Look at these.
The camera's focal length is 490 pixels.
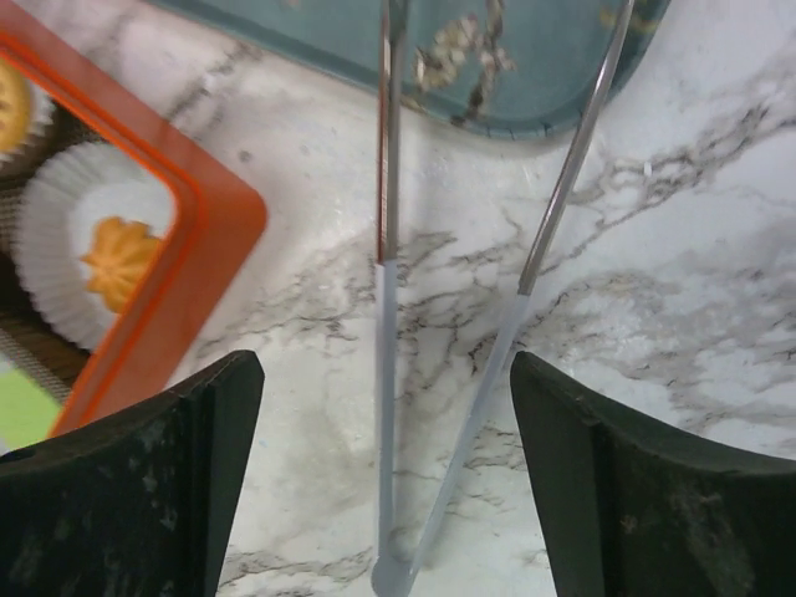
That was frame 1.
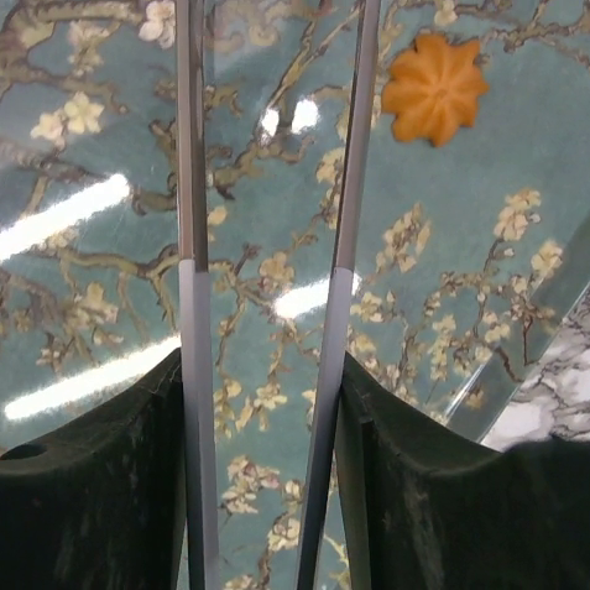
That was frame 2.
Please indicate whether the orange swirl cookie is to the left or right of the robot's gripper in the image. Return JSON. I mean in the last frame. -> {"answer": "right"}
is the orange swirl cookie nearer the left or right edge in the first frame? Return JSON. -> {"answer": "left"}
